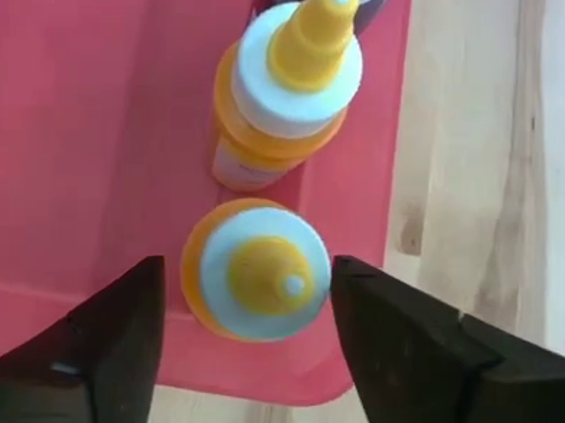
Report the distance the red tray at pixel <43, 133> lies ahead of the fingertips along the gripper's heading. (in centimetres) About 9.2 cm along the axis.
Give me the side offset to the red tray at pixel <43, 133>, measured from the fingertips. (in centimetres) 7.9 cm to the left.
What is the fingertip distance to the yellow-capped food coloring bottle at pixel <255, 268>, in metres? Something like 0.009 m.
